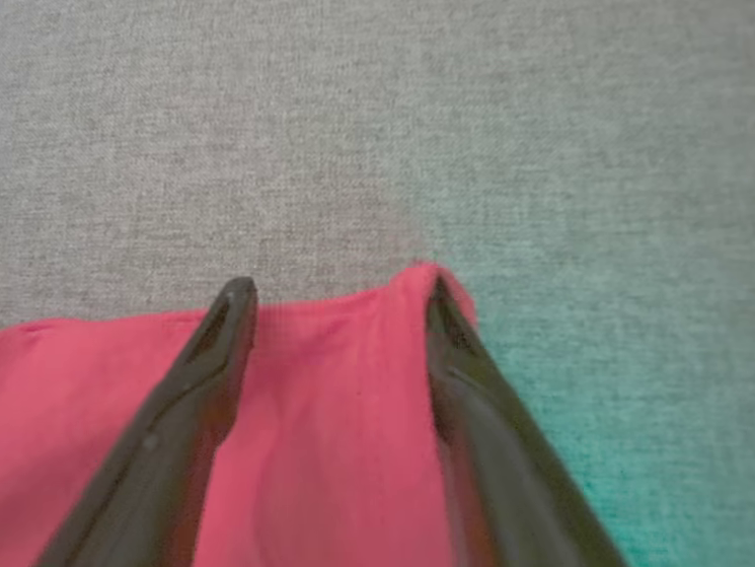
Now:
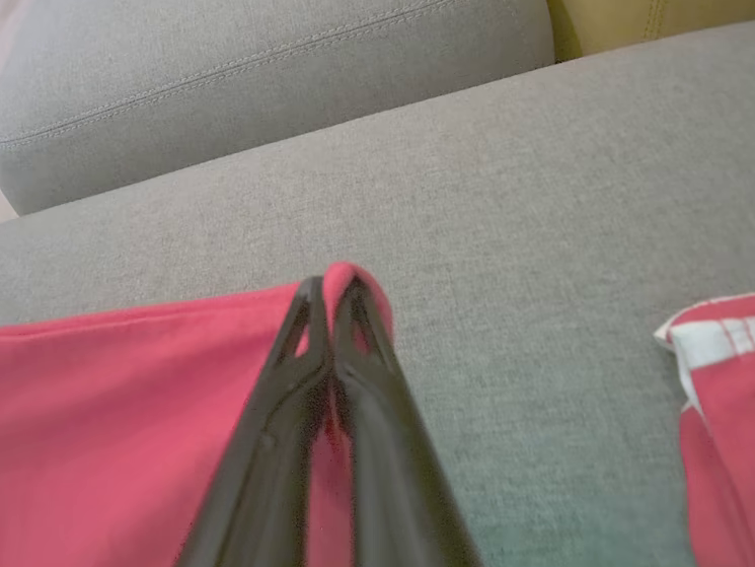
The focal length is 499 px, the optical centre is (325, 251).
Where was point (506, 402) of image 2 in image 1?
[638, 190]
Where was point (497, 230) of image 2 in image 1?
out of view
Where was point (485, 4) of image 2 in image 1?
out of view
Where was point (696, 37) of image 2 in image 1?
out of view
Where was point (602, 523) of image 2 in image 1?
out of view
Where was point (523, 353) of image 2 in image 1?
[672, 123]
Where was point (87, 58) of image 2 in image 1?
out of view
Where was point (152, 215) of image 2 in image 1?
out of view
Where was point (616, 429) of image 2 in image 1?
out of view
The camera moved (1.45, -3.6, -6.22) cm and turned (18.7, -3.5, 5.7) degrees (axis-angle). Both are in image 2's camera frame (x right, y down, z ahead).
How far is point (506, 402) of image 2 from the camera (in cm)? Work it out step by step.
Same point in image 1: (638, 190)
Lens distortion: small
With the camera's turn undone = (638, 190) rotated by (-18.7, 3.5, -5.7) degrees = (684, 321)
Disparity in x = 684 - 506 = 178 px
Pixels from centre = 684 - 325 = 359 px
Depth = (focal length × move right - pixels from centre × move ahead) / disparity = (499 × 1.45 - 359 × (-6.22)) / 178 = (723.55 - (-2232.98)) / 178 = 2956.53 / 178 = 16.6 cm
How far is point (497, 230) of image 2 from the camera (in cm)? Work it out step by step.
Same point in image 1: out of view, so can't triangulate
Depth ≈ 20.4 cm
